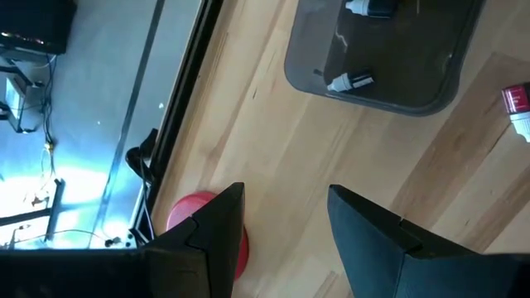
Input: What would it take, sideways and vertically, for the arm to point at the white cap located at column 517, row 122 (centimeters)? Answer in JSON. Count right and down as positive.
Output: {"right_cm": 19.9, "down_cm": -0.2}
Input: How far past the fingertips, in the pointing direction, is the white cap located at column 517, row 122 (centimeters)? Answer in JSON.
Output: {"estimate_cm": 12.0}
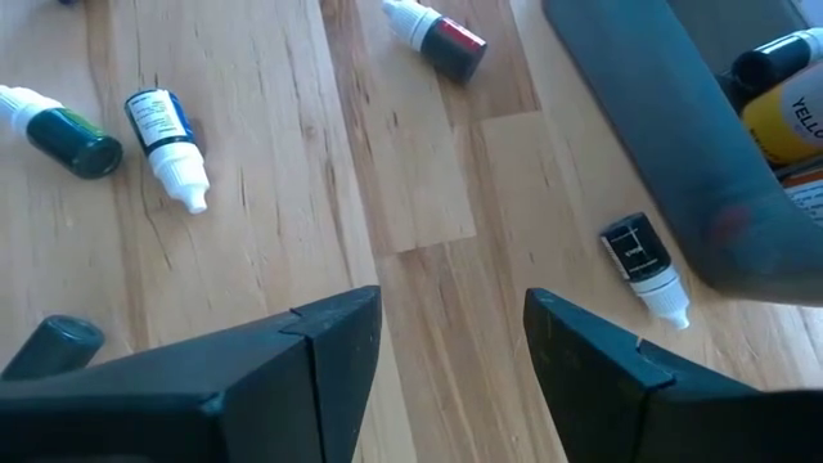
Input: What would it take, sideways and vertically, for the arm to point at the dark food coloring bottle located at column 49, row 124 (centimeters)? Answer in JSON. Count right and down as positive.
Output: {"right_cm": -14.5, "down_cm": -3.9}
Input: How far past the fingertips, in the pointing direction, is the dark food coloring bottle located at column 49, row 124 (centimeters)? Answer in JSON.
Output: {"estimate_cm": 5.7}
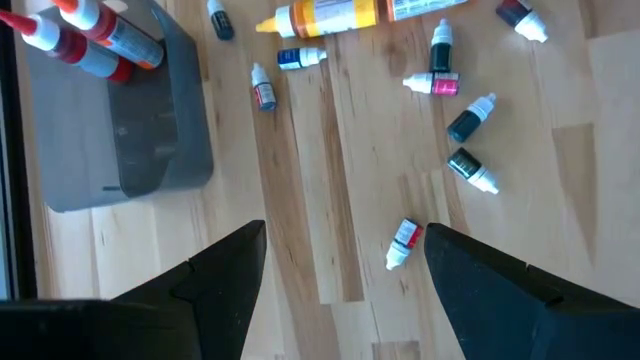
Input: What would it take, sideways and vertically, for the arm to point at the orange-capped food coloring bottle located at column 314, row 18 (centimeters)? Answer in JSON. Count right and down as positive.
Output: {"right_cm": -1.8, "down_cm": -9.7}
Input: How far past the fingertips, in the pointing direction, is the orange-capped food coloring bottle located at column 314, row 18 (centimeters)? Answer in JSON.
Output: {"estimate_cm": 24.3}
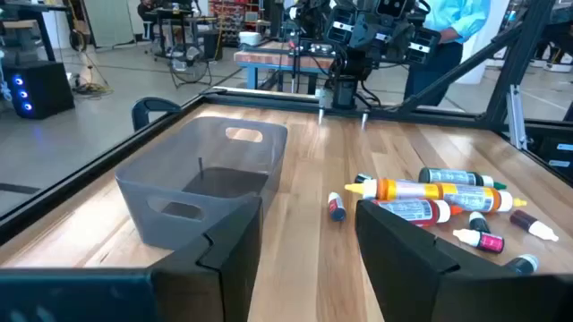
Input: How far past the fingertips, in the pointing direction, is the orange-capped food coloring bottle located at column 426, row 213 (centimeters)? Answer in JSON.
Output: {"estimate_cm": 20.8}
